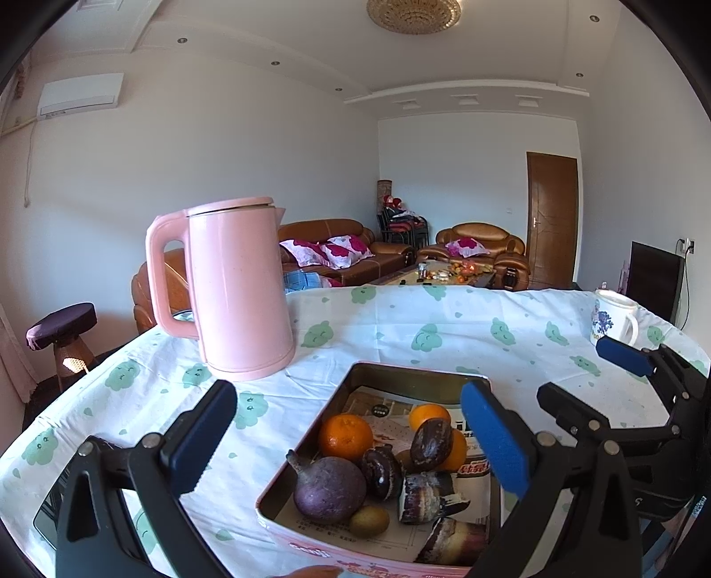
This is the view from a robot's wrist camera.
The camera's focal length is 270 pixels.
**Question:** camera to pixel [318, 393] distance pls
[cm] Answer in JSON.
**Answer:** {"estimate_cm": 31}

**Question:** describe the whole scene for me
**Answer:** A table with a white cloth printed with green shapes holds a pink kettle, a white mug and an open tin of fruit and vegetables. Black gripper arms with blue pads reach in from the edges. Behind the table is a living room with brown leather sofas, pink and white cushions, a coffee table and a wooden door.

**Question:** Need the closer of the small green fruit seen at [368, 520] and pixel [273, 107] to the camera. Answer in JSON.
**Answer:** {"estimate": "small green fruit seen at [368, 520]"}

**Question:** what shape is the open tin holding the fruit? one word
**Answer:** Rectangular

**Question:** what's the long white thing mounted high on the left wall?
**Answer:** An air conditioner

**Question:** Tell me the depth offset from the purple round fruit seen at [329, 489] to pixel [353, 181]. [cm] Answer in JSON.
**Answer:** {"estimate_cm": 378}

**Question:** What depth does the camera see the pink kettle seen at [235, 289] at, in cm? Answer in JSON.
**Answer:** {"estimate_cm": 31}

